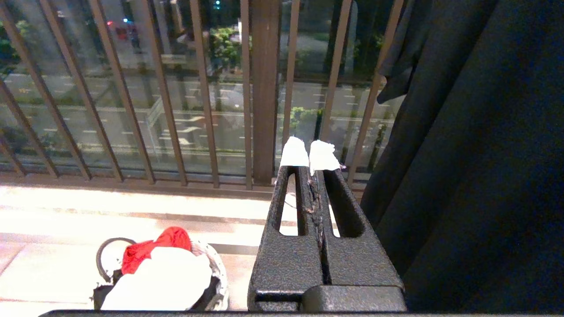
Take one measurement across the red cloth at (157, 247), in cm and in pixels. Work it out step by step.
Real span ≈ 20.9 cm
Endpoints: (122, 261), (188, 236)
Span in the image = √((188 - 122)² + (261 - 236)²) = 71 px
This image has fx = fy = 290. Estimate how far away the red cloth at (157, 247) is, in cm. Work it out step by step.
Distance = focal length × real span / span in the image = 290 × 20.9 / 71 = 85.4 cm
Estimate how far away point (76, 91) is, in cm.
89.5
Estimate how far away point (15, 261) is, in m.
1.200
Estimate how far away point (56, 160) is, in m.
1.099
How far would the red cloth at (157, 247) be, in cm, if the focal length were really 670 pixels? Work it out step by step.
Distance = focal length × real span / span in the image = 670 × 20.9 / 71 = 197.2 cm
